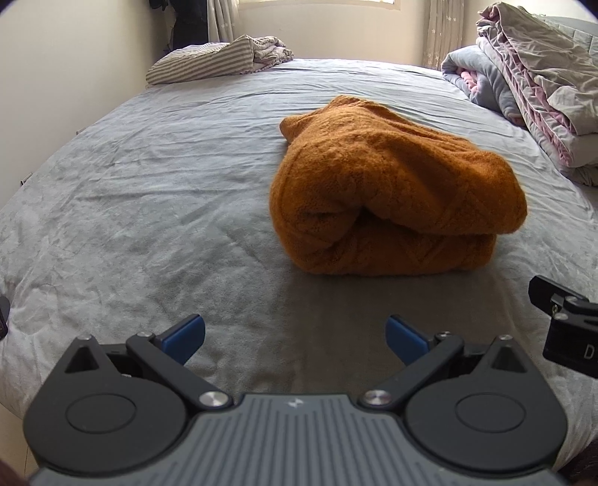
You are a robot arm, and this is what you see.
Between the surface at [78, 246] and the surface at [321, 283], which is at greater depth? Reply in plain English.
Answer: Of the surface at [78, 246] and the surface at [321, 283], the one farther from the camera is the surface at [78, 246].
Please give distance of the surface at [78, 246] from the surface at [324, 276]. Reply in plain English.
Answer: In the real scene, the surface at [78, 246] and the surface at [324, 276] are separated by 0.333m, point to point.
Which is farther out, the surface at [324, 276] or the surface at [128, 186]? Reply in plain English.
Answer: When the surface at [324, 276] and the surface at [128, 186] are compared by camera distance, the farther is the surface at [128, 186].
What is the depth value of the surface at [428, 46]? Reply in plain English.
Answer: The range from the camera to the surface at [428, 46] is 1.631m.
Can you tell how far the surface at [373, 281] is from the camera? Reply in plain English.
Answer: From the look of it, the surface at [373, 281] is 0.248m from the camera.
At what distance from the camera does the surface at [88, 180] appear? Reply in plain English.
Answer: The surface at [88, 180] is at a depth of 0.428m.
